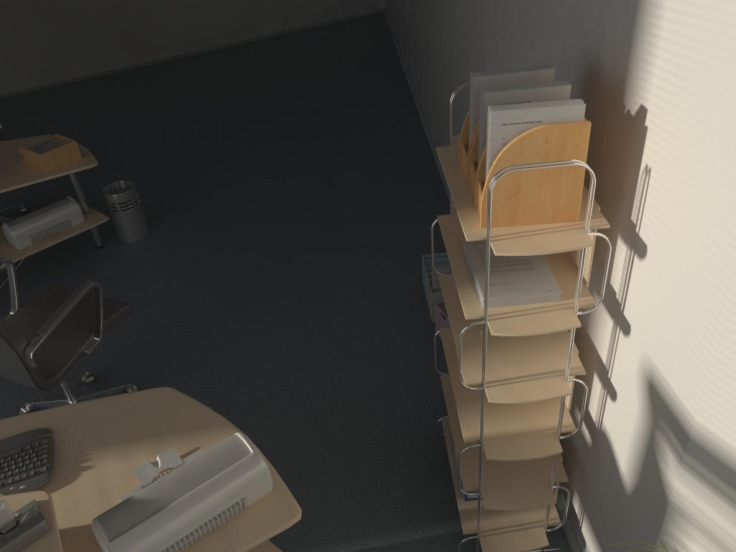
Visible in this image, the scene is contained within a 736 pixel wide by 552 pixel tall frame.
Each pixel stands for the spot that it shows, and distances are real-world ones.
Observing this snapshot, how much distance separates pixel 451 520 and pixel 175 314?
2022mm

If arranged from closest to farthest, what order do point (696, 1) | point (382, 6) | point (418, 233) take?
point (696, 1) < point (418, 233) < point (382, 6)

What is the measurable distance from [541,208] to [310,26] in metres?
8.01

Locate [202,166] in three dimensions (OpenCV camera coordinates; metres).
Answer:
(-1.39, -0.92, 5.34)

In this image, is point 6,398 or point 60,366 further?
point 6,398

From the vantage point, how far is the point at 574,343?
1951mm

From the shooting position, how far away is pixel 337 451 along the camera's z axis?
2792 millimetres

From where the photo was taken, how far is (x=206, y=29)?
26.6ft

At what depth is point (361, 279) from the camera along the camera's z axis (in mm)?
3826

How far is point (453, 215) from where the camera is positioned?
2145 millimetres

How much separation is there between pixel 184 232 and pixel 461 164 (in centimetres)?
303

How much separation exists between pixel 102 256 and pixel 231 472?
3.06 metres

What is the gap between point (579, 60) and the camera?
6.04 feet

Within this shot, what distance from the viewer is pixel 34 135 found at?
6246 mm

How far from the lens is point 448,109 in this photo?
436 centimetres

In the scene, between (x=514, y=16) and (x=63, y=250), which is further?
(x=63, y=250)

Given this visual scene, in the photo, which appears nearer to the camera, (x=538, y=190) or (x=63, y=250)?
(x=538, y=190)

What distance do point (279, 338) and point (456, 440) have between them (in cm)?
142

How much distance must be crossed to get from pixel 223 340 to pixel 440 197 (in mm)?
1943

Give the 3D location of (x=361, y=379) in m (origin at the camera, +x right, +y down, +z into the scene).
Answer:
(-0.03, 0.51, 3.14)

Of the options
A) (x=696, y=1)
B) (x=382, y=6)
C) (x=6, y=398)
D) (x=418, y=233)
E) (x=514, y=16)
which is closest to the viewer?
(x=696, y=1)

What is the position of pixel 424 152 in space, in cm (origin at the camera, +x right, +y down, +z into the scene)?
(46, -101, 521)

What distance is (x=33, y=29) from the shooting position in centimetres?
717
